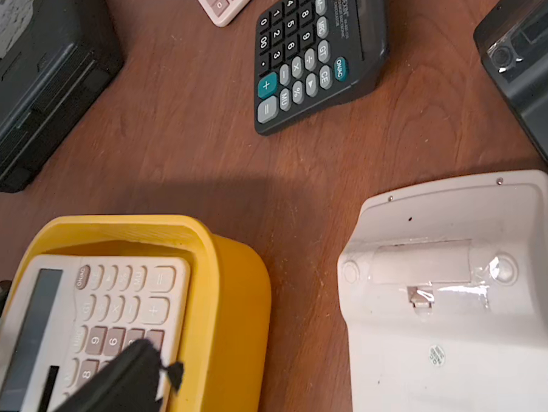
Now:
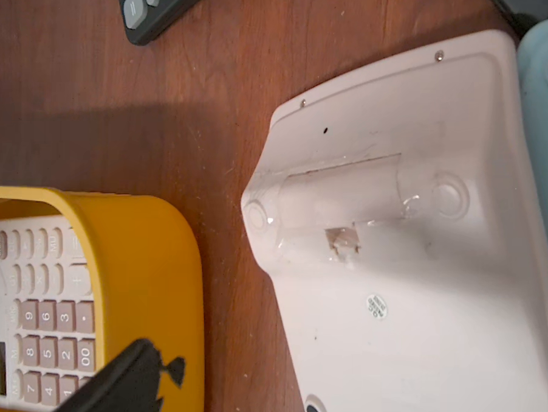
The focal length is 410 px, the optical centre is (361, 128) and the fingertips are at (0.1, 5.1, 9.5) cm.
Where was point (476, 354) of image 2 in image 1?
[511, 398]
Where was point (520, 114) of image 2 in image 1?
out of view
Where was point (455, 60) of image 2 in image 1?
[511, 185]
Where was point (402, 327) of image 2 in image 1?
[455, 373]
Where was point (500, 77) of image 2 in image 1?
[542, 201]
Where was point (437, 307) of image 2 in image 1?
[486, 357]
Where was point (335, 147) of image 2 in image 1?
[418, 230]
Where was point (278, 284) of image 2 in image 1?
[353, 334]
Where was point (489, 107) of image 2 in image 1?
[535, 217]
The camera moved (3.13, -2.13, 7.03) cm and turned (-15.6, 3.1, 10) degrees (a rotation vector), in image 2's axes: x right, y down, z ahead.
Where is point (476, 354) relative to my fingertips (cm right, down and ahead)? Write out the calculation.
Match in image 1: (511, 398)
Lens distortion: small
Without the rotation = (511, 398) rotated by (15.6, -3.1, -10) degrees = (500, 233)
Shift in y = 233 − 354 = -121 px
Pixels from centre = 233 − 128 = 105 px
Depth = (focal length × move down − pixels from centre × move ahead) / shift = (410 × (-2.13) − 105 × 7.03) / (-121) = (-873.3 − 738.15) / (-121) = -1611.45 / (-121) = 13.3 cm
Right of the camera ≈ 3.7 cm
Down from the camera ≈ 6.8 cm
From the fingertips = (right, down, depth) − fingertips = (3.7, 6.8, 13.3) − (0.1, 5.1, 9.5) = (3.6, 1.7, 3.8) cm
Between the fingers? no
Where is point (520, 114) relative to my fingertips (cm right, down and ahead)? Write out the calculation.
Match in image 1: out of view, so can't triangulate
Depth ≈ 12.1 cm
Right of the camera = (x − centre x) × depth / focal length = (520 − 361) × 12.1 / 410 = 4.7 cm
Down from the camera = (y − centre y) × depth / focal length = (114 − 128) × 12.1 / 410 = -0.4 cm
From the fingertips = (right, down, depth) − fingertips = (4.7, -0.4, 12.1) − (0.1, 5.1, 9.5) = (4.6, -5.5, 2.6) cm
Between the fingers? no
